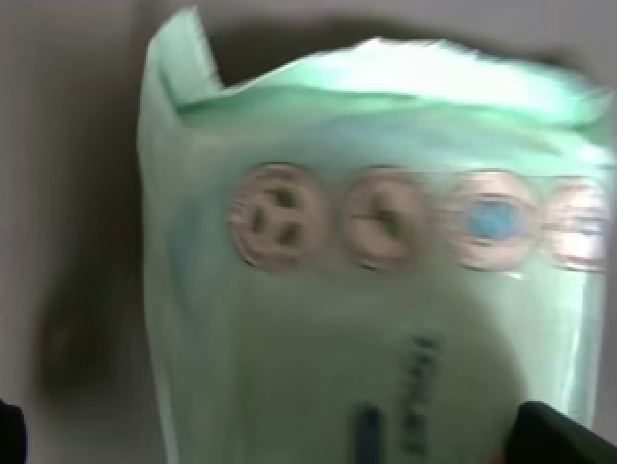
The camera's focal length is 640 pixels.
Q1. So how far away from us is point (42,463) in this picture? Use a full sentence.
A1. The distance from the camera to point (42,463) is 10.9 cm.

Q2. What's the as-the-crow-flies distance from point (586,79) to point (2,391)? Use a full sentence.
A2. Between point (586,79) and point (2,391), the distance is 11.2 cm.

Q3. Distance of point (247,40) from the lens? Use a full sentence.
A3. The camera is separated from point (247,40) by 9.8 cm.

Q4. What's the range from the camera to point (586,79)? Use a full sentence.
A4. Relative to the camera, point (586,79) sits at a depth of 11.3 cm.

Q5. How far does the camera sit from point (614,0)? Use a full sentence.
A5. The camera is separated from point (614,0) by 11.0 cm.

